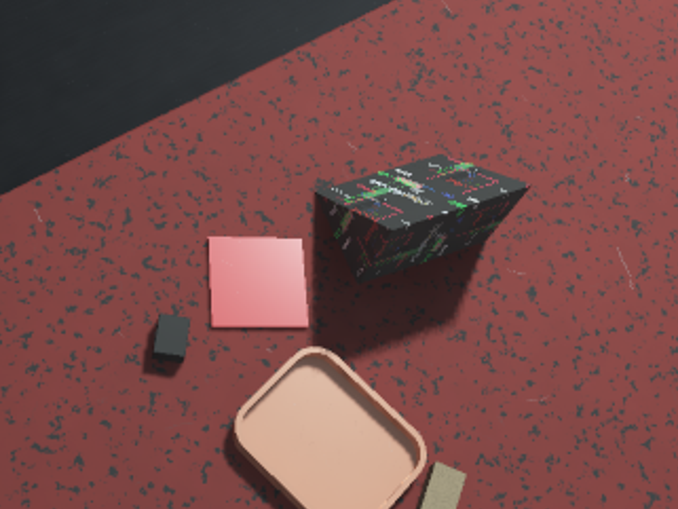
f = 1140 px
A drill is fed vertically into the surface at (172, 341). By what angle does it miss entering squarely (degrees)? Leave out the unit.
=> 0
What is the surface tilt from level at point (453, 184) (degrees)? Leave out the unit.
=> 49
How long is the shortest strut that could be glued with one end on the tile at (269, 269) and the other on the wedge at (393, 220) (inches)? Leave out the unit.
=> 1.0
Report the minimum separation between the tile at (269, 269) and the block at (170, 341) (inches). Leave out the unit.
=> 0.6
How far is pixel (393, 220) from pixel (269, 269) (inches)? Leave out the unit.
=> 4.2
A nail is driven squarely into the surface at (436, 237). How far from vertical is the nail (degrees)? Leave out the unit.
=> 90
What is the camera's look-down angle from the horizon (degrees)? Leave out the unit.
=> 62
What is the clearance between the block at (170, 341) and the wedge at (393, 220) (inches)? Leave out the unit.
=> 5.1
